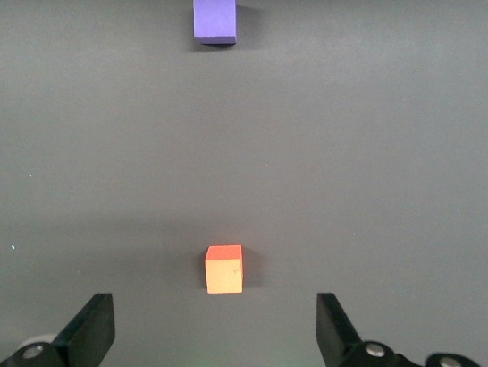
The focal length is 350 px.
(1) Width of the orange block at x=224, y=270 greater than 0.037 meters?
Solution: yes
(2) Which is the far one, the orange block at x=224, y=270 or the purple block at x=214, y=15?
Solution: the orange block
